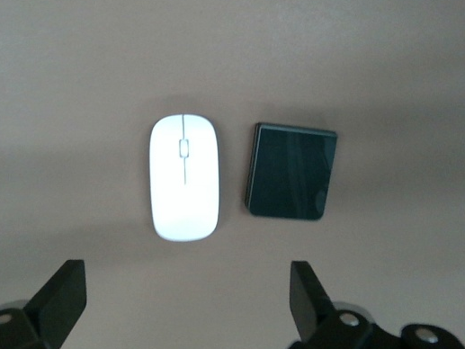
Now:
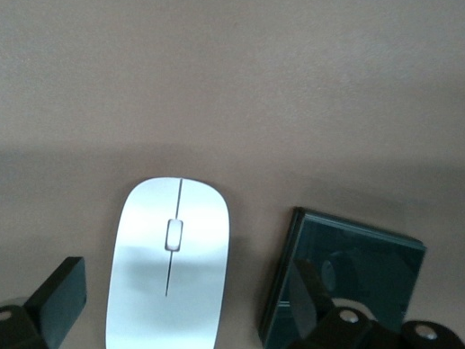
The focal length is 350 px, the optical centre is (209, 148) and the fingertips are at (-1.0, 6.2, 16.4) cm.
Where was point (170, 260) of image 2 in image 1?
[184, 163]
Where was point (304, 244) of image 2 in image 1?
[263, 143]
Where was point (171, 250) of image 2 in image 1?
[184, 157]
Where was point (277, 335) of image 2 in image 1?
[254, 199]
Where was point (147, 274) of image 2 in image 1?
[172, 174]
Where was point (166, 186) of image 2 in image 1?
[174, 120]
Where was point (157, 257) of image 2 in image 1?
[176, 163]
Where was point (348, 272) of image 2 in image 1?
[292, 157]
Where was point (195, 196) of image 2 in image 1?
[193, 123]
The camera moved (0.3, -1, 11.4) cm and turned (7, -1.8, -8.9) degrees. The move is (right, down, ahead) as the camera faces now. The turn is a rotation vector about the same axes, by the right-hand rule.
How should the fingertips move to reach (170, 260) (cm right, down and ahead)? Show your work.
Match in image 1: (184, 163)
Lens distortion: small
Corrected for the turn = (184, 163) rotated by (-7, 1.8, 8.9) degrees = (189, 203)
Parallax in y = 203 - 260 = -57 px
Pixels from centre = 203 - 148 = 55 px
Depth = (focal length × move down - pixels from centre × move ahead) / parallax = (350 × (-1) - 55 × 11.4) / (-57) = (-350 - 627) / (-57) = -977 / (-57) = 17.1 cm
Right of the camera = (x - centre x) × depth / focal length = (170 - 209) × 17.1 / 350 = -1.9 cm
Down from the camera = (y - centre y) × depth / focal length = (260 - 148) × 17.1 / 350 = 5.5 cm
From the fingertips = (right, down, depth) - fingertips = (-1.9, 5.5, 17.1) - (-1.0, 6.2, 16.4) = (-0.9, -0.7, 0.7) cm
If I closed now, would that point be between the fingertips? maybe
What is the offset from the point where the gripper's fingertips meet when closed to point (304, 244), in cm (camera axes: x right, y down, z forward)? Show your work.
Match in image 1: (263, 143)
Lens distortion: small
Corrected for the turn = (263, 143) rotated by (-7, 1.8, 8.9) degrees = (271, 195)
Parallax in y = 195 - 244 = -49 px
Pixels from centre = 195 - 148 = 47 px
Depth = (focal length × move down - pixels from centre × move ahead) / parallax = (350 × (-1) - 47 × 11.4) / (-49) = (-350 - 535.8) / (-49) = -885.8 / (-49) = 18.1 cm
Right of the camera = (x - centre x) × depth / focal length = (304 - 209) × 18.1 / 350 = 4.9 cm
Down from the camera = (y - centre y) × depth / focal length = (244 - 148) × 18.1 / 350 = 5.0 cm
From the fingertips = (right, down, depth) - fingertips = (4.9, 5.0, 18.1) - (-1.0, 6.2, 16.4) = (5.9, -1.2, 1.7) cm
If I closed now, would that point be between the fingertips? no
